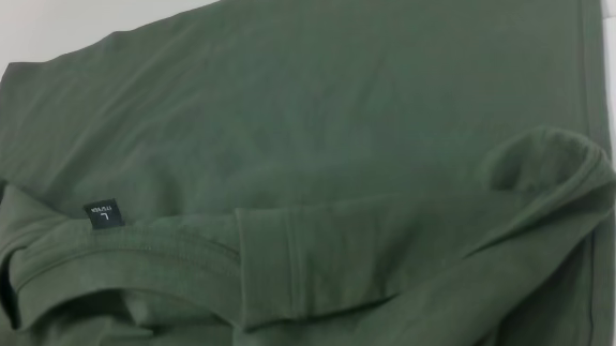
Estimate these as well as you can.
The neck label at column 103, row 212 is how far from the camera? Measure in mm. The z-distance from the camera to the neck label at column 103, row 212 is 405 mm.
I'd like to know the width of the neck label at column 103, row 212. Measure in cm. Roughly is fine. Side to side, the width of the neck label at column 103, row 212 is about 2 cm.
